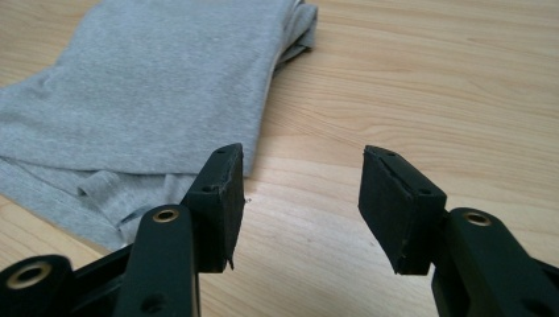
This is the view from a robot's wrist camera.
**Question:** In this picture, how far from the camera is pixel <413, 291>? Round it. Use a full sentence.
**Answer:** The distance from the camera to pixel <413, 291> comes out to 0.14 meters.

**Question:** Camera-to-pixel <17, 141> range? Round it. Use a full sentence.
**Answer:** The distance from the camera to pixel <17, 141> is 0.21 meters.

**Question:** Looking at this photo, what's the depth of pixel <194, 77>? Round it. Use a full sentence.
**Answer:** Measured from the camera, pixel <194, 77> is 0.20 meters away.

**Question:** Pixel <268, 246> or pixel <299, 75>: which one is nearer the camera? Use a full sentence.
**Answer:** For pixel <268, 246> versus pixel <299, 75>, closer to the camera is pixel <268, 246>.

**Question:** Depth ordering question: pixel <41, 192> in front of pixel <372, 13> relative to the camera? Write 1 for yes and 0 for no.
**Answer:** 1

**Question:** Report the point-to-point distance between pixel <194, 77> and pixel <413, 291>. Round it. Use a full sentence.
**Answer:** The direct distance between pixel <194, 77> and pixel <413, 291> works out to 0.19 meters.

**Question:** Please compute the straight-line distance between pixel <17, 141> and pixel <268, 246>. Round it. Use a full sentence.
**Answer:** Measured in 3D, the distance from pixel <17, 141> to pixel <268, 246> is 0.21 meters.

